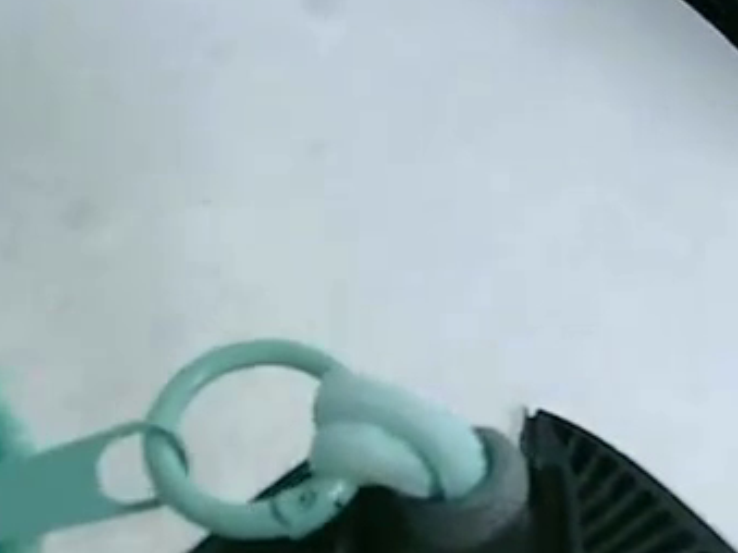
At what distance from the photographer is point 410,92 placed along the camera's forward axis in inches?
13.79

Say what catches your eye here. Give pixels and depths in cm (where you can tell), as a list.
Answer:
- strap (375, 449): 11.0 cm
- zip ring (234, 432)

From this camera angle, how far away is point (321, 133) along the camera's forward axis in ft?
1.110

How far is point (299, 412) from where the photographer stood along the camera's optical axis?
0.310 meters

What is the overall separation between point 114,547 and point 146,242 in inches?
3.53

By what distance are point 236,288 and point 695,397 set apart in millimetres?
166

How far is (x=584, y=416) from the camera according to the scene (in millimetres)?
332

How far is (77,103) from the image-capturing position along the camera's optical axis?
322 millimetres

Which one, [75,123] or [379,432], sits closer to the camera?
[379,432]

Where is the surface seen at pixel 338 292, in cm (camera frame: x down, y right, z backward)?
(0.5, -1.0, -32.4)

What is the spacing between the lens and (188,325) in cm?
31.0

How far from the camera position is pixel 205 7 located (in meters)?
0.341

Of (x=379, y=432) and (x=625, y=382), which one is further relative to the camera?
(x=625, y=382)

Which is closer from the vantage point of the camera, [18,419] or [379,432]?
[379,432]

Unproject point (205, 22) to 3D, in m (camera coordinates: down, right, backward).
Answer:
(-0.084, -0.053, -0.340)

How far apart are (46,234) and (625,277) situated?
192mm

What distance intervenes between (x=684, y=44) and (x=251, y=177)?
186 mm

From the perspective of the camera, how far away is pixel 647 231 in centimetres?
35.9
